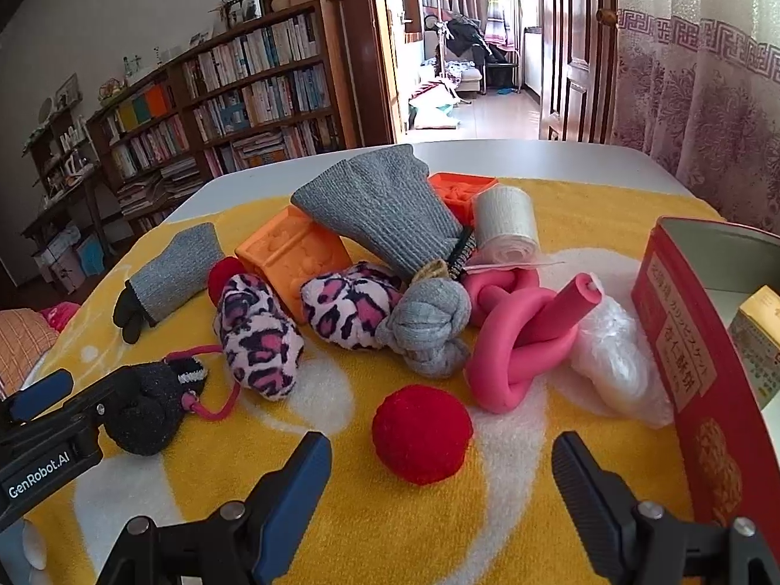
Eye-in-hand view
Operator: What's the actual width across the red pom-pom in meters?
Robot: 0.039
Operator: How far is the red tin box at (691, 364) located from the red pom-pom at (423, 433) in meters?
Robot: 0.130
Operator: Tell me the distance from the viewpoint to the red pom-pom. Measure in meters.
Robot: 0.131
